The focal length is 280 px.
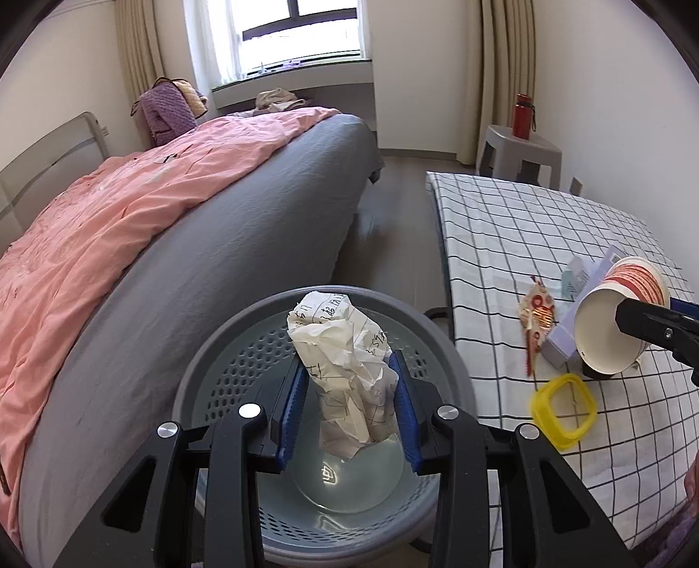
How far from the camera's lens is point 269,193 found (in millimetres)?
474

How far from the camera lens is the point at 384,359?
0.366 ft

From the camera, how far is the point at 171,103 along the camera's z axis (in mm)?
1150

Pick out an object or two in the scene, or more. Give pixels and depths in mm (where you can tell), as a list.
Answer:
- grey perforated bin (239, 350): 280 mm
- cup (611, 325)
- pink cover (123, 224): 324 mm
- red snack wrapper (539, 318): 251 mm

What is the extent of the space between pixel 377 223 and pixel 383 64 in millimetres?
1201

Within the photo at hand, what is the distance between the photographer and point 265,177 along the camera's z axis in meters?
0.512

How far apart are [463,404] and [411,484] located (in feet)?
0.302

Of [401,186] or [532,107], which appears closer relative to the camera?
[532,107]

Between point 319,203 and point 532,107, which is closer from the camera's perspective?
point 319,203

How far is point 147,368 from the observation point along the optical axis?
0.748 feet

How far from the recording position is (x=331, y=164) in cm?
66.6

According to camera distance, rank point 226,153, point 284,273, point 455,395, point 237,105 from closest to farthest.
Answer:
1. point 455,395
2. point 284,273
3. point 226,153
4. point 237,105

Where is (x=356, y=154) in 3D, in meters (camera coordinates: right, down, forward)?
(0.024, -0.438, 0.860)

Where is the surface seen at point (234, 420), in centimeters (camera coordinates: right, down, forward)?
(-3.2, 3.8, 6.6)

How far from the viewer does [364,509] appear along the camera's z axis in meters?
0.194

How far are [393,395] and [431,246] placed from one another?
1.085 m

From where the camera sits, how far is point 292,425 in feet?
0.248

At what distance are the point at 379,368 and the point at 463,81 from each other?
78.36 inches
